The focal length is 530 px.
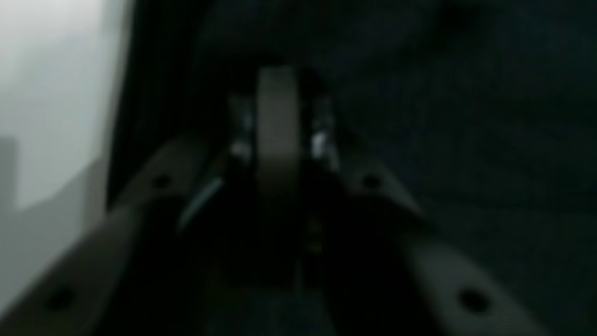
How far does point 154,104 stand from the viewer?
4.89 inches

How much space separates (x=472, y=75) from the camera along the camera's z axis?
0.473ft

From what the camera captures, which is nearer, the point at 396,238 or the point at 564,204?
the point at 396,238

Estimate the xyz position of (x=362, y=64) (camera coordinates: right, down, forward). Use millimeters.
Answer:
(16, -27, 135)

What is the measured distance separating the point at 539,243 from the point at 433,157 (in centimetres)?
4.4

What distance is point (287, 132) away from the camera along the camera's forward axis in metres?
0.100

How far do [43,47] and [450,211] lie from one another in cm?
11.5

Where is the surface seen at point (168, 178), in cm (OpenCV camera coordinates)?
(-2.3, 0.2, 9.1)

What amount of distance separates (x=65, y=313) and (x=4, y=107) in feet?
0.259

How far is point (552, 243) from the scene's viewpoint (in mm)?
161

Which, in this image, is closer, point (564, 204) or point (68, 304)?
point (68, 304)

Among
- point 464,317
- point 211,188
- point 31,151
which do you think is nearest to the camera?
point 464,317

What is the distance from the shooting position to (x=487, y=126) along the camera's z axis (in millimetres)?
148

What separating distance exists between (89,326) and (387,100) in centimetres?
9.8

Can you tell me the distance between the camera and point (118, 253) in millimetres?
73

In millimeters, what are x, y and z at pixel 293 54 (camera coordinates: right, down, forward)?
(-1, -28, 129)

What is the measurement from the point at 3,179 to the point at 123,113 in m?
0.033

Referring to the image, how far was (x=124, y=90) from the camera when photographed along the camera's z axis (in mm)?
125

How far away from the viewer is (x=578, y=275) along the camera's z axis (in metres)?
0.166

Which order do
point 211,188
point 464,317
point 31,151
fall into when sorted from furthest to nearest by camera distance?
point 31,151
point 211,188
point 464,317

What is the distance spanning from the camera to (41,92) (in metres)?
0.122

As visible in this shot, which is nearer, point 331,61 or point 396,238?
point 396,238
